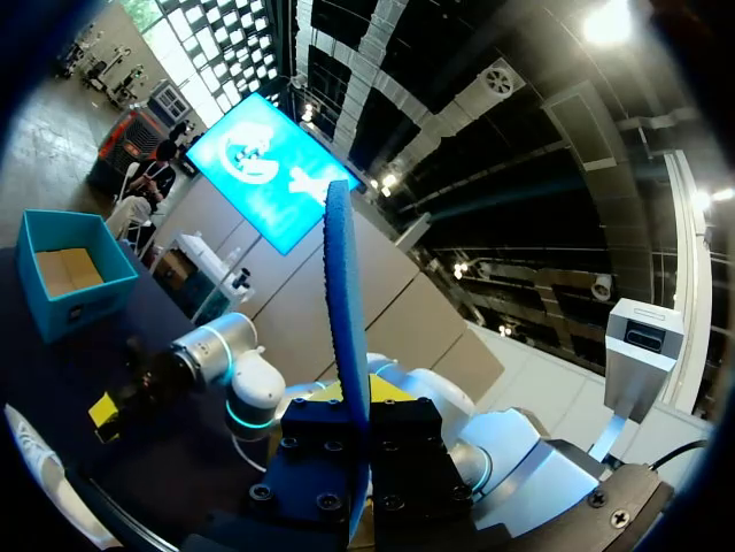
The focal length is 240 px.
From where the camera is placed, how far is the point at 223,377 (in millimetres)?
354

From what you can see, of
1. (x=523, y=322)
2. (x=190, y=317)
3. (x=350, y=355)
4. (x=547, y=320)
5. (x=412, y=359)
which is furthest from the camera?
(x=523, y=322)

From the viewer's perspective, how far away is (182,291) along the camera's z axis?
1.49m

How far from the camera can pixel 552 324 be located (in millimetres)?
5483

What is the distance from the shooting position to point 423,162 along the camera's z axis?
18.247 ft

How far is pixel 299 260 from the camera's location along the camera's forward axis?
6.798 ft

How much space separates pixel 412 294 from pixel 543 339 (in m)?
6.65

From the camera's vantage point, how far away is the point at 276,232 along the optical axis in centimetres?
136.0

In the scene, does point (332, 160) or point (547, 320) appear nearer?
point (332, 160)

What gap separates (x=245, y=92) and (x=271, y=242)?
6767 mm

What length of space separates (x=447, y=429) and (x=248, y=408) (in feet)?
1.00

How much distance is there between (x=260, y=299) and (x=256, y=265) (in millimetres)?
312

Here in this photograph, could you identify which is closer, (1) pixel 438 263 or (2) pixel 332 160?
(2) pixel 332 160

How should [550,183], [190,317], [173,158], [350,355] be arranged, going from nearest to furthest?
[350,355]
[190,317]
[550,183]
[173,158]

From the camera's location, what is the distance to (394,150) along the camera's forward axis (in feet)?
18.88

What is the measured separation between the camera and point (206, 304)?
1.48 metres

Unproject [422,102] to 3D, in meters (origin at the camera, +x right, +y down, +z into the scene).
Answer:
(1.117, -3.537, 3.769)

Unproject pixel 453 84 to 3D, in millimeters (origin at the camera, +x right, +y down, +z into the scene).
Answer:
(1527, -3442, 2997)

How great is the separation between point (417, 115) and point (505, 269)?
4.52 metres

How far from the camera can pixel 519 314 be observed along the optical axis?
618.1 centimetres

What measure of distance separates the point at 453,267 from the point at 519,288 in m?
2.30

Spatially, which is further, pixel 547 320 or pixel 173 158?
pixel 547 320

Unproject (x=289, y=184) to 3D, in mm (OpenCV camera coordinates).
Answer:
(-456, -584, 1333)
